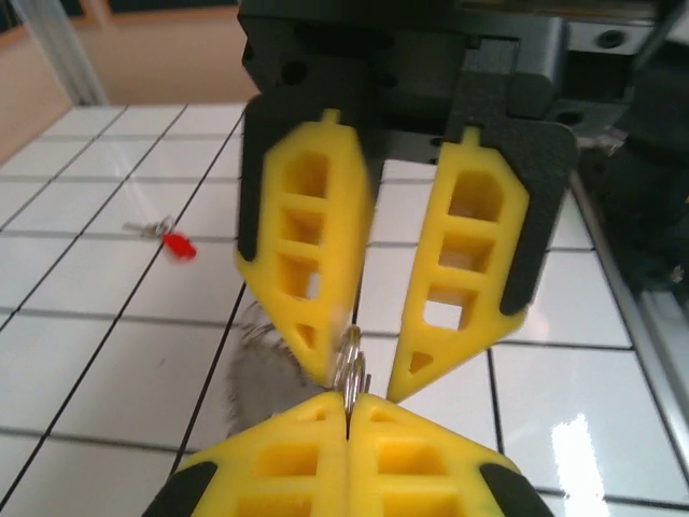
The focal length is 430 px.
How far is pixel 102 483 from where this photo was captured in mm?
263

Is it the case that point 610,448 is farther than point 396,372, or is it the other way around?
point 610,448

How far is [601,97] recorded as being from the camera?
103mm

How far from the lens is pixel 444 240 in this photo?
0.094m

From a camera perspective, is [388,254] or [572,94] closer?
[572,94]

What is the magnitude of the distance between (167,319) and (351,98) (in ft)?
1.013

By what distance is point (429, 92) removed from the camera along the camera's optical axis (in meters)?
0.109

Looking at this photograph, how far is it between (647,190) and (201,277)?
38.8 cm

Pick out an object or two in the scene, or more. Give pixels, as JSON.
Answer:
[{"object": "keyring", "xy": [354, 365]}]

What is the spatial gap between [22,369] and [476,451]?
37.9 cm

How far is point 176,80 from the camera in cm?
70.3

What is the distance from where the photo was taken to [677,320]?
1.016 ft

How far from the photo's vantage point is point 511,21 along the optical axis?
8.5 centimetres

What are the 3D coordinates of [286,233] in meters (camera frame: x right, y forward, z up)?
(-0.013, 0.102, 0.007)

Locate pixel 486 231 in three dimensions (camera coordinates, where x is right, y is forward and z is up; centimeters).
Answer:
(3.0, 8.9, 0.6)

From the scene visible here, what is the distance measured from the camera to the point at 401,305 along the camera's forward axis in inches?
13.43

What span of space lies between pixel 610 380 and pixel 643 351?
0.037 m

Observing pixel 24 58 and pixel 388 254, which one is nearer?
pixel 388 254
